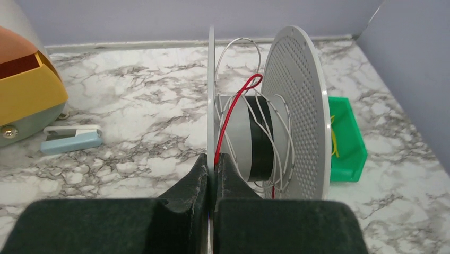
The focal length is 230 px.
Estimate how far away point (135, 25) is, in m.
0.59
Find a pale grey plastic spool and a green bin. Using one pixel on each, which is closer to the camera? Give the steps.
Pale grey plastic spool: at (294, 79), depth ≈ 16.8 cm
Green bin: at (347, 164), depth ≈ 48.6 cm
Comparison: 16.8 < 48.6
Closer: pale grey plastic spool
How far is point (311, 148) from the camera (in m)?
0.14
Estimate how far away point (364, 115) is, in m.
0.60
